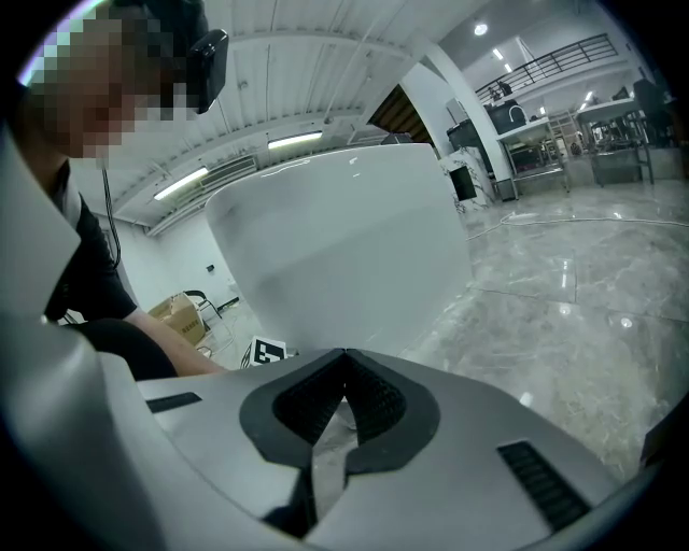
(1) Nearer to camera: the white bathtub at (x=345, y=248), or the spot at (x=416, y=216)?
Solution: The white bathtub at (x=345, y=248).
